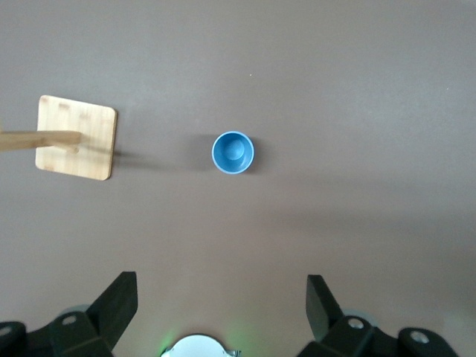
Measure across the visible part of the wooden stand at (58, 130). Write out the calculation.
Physical size ≈ 16.2 cm
Edge pixels: (51, 171), (65, 99)
Size in pixels = √((65 − 51)² + (171 − 99)²) = 73 px
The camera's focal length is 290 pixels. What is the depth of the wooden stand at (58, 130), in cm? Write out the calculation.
Distance = focal length × physical size / size in pixels = 290 × 16.2 / 73 = 64.4 cm
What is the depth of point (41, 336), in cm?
10.7
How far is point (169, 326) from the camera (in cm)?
72.0
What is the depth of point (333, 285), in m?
0.708
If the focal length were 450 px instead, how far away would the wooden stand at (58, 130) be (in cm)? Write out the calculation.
Distance = focal length × physical size / size in pixels = 450 × 16.2 / 73 = 99.9 cm
